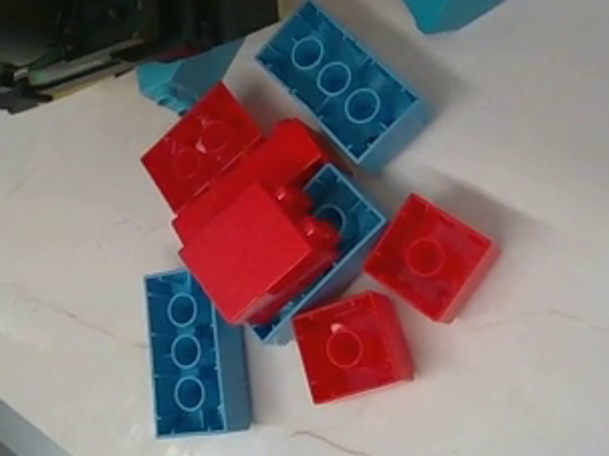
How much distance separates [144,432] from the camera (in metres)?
0.328

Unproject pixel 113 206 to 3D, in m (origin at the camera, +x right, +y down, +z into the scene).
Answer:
(-0.087, -0.010, 0.355)

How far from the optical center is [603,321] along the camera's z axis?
27.0 centimetres

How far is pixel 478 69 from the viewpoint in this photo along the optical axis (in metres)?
0.299

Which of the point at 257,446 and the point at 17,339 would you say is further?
the point at 17,339

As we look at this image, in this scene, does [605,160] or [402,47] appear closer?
[605,160]

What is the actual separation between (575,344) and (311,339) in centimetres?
8.5

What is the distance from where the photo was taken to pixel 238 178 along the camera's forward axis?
294 millimetres

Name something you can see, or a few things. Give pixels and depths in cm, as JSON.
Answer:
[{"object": "loose legos", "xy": [319, 231], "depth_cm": 26.2}]

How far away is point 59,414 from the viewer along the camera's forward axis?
34.8cm

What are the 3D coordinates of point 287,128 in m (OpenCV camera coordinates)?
(-0.007, -0.036, 0.290)

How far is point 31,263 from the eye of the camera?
369mm

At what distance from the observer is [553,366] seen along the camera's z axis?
27.3 centimetres

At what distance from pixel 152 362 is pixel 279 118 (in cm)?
11.1

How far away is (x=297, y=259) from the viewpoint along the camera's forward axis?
0.257 meters

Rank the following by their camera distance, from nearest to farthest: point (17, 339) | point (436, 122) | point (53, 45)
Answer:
point (53, 45), point (436, 122), point (17, 339)

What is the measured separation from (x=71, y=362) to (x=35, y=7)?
6.85 inches

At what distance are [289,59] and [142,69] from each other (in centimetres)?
6.0
